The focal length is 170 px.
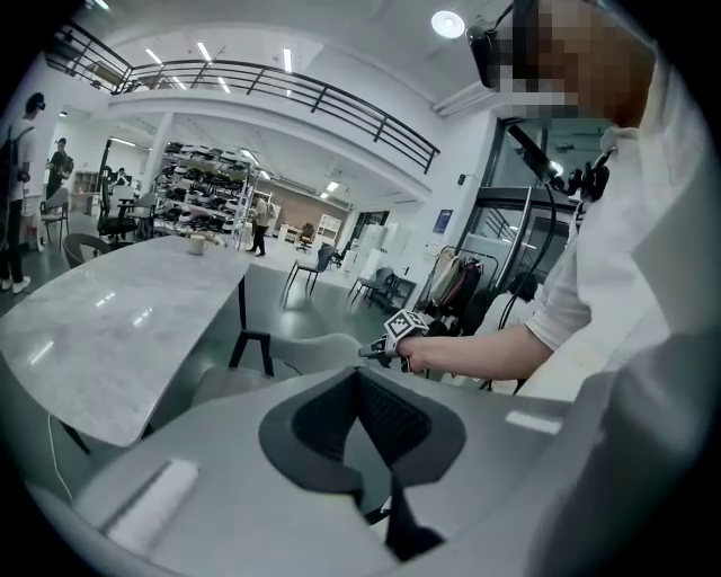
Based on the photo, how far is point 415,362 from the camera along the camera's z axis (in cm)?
38.8

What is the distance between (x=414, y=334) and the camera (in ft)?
1.40

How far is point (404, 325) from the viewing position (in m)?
0.43
